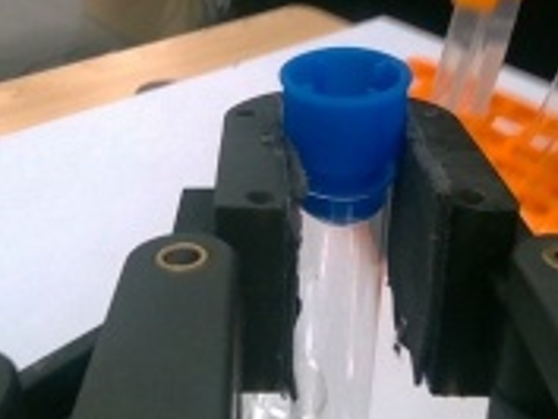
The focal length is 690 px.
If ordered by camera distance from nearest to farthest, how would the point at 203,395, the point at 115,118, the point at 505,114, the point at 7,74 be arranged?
the point at 203,395, the point at 505,114, the point at 115,118, the point at 7,74

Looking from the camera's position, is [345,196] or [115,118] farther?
[115,118]

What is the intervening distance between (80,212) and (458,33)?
0.704 ft

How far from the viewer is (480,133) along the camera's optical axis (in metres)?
0.377

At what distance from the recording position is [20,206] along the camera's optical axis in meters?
0.355

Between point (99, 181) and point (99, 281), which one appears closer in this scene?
point (99, 281)

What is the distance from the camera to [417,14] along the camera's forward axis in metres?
1.315

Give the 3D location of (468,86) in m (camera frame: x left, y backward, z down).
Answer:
(-0.109, -0.391, -0.071)

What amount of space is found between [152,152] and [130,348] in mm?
360

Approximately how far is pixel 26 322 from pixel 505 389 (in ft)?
0.829

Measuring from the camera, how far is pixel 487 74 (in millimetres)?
383

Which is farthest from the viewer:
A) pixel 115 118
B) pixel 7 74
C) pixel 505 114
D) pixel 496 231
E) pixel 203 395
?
pixel 7 74

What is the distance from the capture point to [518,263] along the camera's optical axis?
7.2cm

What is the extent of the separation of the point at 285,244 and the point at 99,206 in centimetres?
29.9

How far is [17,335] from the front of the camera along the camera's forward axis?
0.286m

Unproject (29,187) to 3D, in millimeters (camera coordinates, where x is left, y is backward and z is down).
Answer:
(135, -369, -12)

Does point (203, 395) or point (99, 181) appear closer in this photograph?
point (203, 395)

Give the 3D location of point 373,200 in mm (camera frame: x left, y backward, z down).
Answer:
(-13, -96, -1)

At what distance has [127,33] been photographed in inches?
81.53

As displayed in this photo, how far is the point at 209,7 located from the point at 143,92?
1.452 meters

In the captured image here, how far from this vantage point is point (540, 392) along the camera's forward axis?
7.3 cm

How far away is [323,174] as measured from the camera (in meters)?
0.094

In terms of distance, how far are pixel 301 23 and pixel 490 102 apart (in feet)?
0.971
